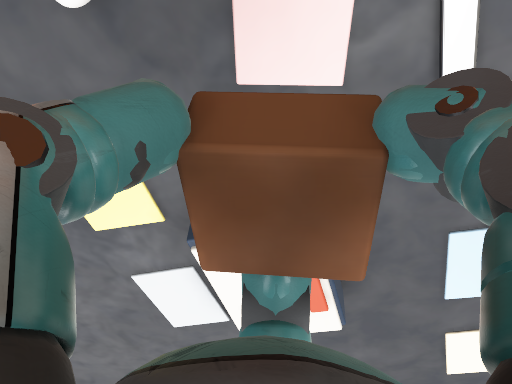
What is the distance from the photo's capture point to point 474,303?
0.40 metres

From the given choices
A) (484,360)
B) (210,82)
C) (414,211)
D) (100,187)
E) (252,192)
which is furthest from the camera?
(414,211)

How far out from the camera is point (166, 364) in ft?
0.12

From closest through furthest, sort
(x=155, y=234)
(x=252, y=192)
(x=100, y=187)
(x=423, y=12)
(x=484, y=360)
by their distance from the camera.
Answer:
(x=484, y=360) → (x=100, y=187) → (x=252, y=192) → (x=423, y=12) → (x=155, y=234)

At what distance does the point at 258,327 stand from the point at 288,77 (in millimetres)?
156

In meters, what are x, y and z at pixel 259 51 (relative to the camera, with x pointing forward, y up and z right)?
(0.244, 0.075, 0.002)

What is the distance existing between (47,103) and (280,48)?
0.570 feet

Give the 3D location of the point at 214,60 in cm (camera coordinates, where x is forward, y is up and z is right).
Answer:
(25.2, 7.2, -2.3)

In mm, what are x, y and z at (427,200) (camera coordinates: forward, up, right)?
(319, -6, 119)

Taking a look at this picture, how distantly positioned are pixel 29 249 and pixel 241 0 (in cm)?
19.2

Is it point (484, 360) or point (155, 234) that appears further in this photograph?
point (155, 234)

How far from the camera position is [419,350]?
470mm

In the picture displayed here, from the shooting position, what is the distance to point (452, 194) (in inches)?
3.64

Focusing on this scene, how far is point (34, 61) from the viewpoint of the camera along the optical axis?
0.26m

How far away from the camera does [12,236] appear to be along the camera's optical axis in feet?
0.21

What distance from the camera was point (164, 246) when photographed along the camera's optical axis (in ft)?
1.22

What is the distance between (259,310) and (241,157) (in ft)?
0.19

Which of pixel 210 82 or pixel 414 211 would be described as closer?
pixel 210 82

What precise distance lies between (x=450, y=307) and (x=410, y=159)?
0.36 metres

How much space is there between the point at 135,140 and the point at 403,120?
0.06 meters

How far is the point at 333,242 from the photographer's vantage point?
124mm

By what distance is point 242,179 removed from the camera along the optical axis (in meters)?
0.11

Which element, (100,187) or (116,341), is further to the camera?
(116,341)
